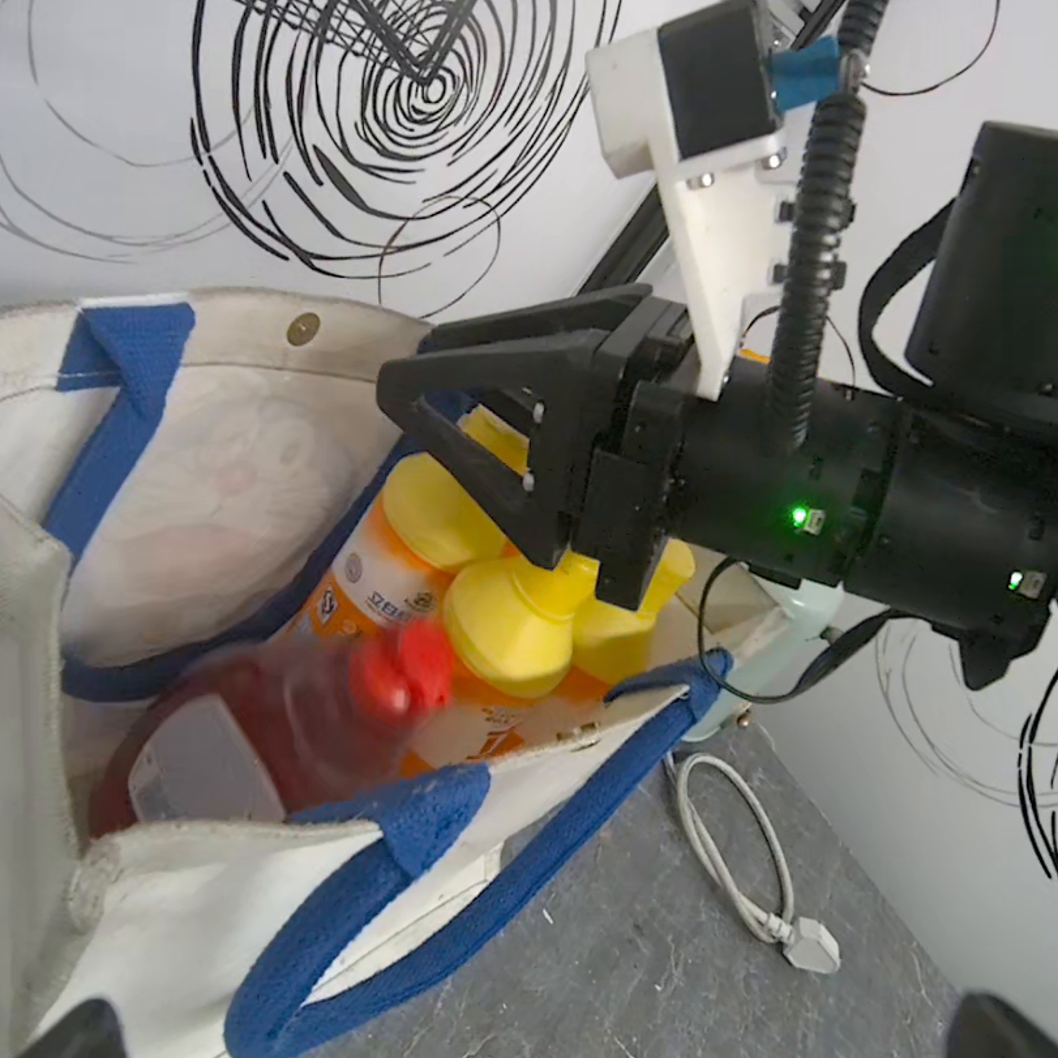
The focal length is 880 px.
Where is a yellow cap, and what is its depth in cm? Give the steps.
Position in the image: (512, 607)
Edges: (446, 593), (571, 633)
Size in pixels = √((571 - 446)² + (633 - 593)²) = 131 px
True size ≈ 4.8 cm
Distance from the camera = focal length × true size / size in pixels = 880 × 4.8 / 131 = 32.2 cm
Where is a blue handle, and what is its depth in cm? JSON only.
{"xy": [277, 1026], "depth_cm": 23.1}
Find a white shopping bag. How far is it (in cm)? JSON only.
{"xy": [68, 493], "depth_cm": 27.3}
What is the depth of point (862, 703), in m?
0.79
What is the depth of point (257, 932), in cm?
19.7
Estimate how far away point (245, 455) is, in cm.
35.0
